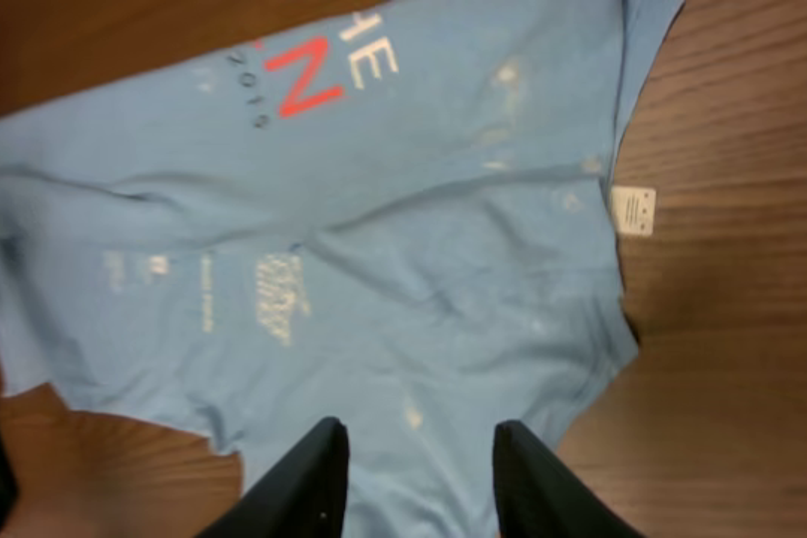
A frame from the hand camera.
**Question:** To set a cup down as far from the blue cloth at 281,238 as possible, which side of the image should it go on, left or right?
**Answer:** Right

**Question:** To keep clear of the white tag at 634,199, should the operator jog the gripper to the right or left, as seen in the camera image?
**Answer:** Left

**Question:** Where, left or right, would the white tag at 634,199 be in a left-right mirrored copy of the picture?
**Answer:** Left

